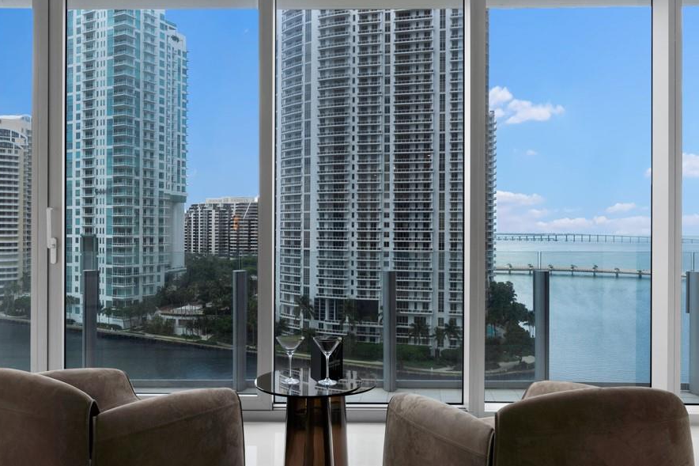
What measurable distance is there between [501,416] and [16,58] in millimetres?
3739

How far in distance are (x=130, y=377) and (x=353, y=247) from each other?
173cm

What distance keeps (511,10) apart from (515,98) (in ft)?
1.91

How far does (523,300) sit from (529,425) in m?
2.14

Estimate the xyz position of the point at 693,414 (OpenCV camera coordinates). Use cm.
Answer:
(221, 117, 388)

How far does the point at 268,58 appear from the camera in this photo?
3.80 metres

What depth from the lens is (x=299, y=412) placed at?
8.01ft

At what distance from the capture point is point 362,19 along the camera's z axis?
3.89 m

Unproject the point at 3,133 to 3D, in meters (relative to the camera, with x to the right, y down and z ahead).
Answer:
(-2.28, -0.66, 3.84)

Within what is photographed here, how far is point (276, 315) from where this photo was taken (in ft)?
12.7

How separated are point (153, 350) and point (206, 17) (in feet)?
7.31

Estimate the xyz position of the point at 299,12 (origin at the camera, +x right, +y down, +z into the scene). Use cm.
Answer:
(-34, -145, 390)

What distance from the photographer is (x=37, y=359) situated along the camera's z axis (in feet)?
12.2

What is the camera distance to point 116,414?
79.3 inches

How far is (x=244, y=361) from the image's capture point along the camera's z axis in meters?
3.89

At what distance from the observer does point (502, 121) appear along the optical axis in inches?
155

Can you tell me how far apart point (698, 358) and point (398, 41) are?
2892 mm

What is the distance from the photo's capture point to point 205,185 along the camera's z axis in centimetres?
386
